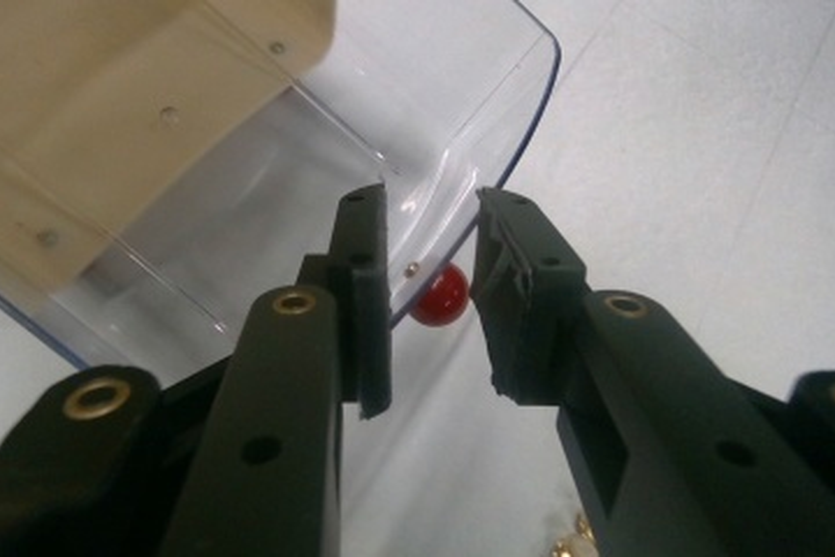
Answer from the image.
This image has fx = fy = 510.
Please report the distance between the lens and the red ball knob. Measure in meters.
About 0.160 metres

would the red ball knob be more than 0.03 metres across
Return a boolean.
False

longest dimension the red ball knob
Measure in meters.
About 0.020 metres

